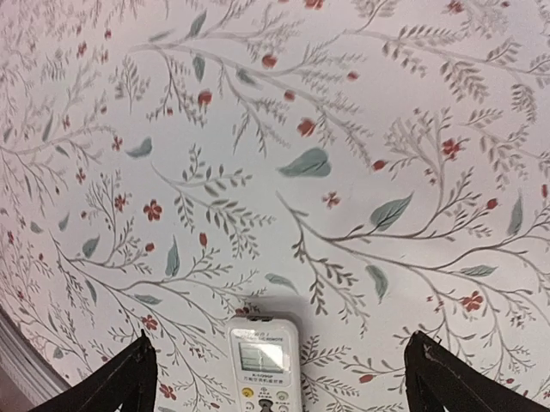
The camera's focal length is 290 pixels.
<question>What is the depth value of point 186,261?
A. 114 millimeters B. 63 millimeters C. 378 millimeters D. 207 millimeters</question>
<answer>D</answer>
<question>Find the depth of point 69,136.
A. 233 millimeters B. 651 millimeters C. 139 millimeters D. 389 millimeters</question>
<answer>A</answer>
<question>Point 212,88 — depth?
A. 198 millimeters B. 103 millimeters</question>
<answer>A</answer>
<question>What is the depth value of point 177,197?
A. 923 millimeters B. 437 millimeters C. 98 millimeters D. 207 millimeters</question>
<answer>D</answer>
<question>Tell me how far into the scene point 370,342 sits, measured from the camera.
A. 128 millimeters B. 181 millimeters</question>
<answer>B</answer>
